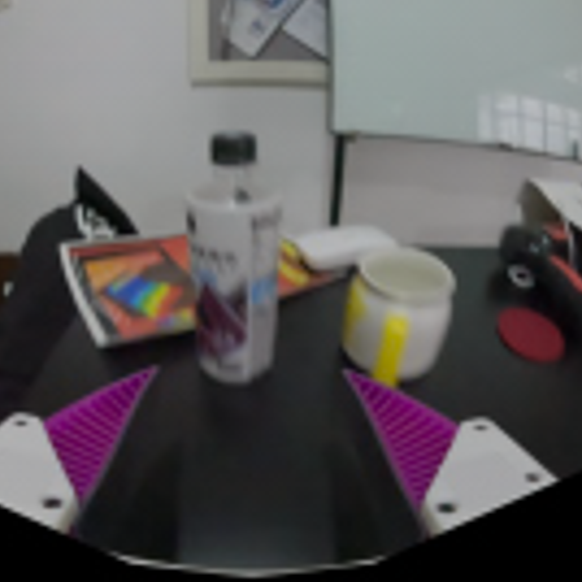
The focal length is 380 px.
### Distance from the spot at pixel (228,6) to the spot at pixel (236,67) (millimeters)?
199 millimeters

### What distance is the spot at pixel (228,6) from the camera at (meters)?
0.877 meters

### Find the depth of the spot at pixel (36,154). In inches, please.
43.0 inches

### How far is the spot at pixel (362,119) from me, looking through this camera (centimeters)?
70.0 centimeters

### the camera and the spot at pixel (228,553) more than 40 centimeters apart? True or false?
false

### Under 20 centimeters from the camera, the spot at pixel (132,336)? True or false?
false

